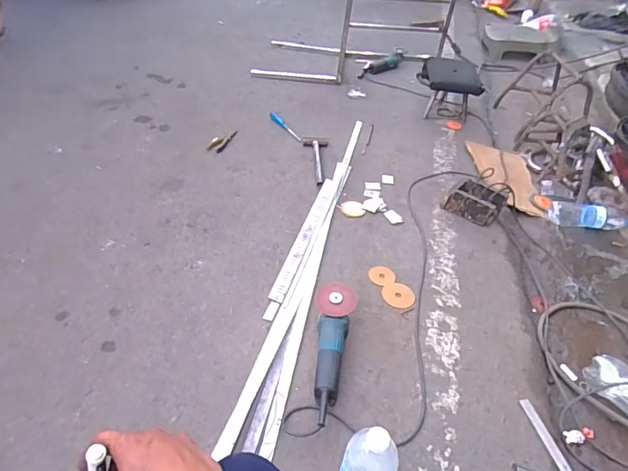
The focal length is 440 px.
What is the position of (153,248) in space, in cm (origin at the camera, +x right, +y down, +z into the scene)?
(-43.8, 3.6, 116.9)

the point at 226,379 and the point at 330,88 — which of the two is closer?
the point at 226,379

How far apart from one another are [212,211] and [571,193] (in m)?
1.27

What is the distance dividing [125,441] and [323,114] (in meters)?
1.59

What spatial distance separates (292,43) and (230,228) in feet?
4.60

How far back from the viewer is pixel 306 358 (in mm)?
979

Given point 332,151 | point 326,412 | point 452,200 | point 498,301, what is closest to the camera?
point 326,412

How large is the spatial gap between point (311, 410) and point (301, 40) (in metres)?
2.02

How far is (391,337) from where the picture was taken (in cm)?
104.9

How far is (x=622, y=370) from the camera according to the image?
3.477 ft

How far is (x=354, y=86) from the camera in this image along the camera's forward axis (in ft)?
6.59

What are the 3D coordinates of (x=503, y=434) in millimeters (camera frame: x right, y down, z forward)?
(376, 397, 902)

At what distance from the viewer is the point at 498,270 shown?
1243 mm

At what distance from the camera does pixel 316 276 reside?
117.0 centimetres

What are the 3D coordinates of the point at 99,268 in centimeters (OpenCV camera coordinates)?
(-56.0, 8.5, 110.6)

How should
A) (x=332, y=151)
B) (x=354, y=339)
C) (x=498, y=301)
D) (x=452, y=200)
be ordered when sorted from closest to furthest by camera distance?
(x=354, y=339) → (x=498, y=301) → (x=452, y=200) → (x=332, y=151)

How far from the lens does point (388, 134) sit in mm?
1731

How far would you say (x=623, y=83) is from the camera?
5.208 feet

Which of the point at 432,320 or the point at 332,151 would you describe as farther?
the point at 332,151

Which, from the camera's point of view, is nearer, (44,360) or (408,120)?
(44,360)

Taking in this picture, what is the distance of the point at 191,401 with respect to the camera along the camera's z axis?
0.88m

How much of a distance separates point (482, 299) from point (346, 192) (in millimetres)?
526

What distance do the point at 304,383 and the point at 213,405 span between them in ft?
0.63
